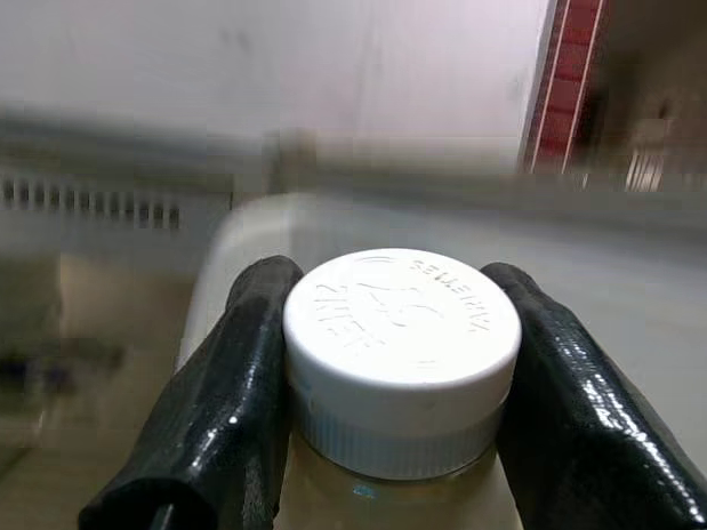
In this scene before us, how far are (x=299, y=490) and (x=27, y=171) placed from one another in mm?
503

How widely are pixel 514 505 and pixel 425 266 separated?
43mm

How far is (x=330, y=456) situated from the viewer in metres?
0.07

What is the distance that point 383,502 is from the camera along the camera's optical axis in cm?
6.9

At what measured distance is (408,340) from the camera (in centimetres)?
6.6

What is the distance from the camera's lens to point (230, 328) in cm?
6.9

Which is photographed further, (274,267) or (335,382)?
(274,267)

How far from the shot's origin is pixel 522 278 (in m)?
0.09

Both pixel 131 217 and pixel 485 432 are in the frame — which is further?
pixel 131 217

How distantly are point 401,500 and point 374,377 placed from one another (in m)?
0.02

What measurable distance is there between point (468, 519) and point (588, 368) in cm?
3.1

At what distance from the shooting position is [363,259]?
0.283 ft

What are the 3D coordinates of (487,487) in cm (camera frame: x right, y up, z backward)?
(2.1, -3.5, -7.4)

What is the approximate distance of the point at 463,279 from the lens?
0.08 meters

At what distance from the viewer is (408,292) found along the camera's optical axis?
0.251 feet

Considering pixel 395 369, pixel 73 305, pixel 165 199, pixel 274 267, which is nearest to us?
pixel 395 369

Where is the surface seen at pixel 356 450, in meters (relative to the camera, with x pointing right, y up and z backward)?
(0.001, -0.026, -0.065)

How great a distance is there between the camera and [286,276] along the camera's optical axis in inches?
3.39

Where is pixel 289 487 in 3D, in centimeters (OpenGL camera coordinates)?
(-1.0, -3.6, -7.4)

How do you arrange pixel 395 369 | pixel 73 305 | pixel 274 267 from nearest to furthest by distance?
pixel 395 369
pixel 274 267
pixel 73 305

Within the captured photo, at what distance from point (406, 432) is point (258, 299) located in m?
0.03

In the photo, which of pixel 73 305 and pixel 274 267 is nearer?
pixel 274 267
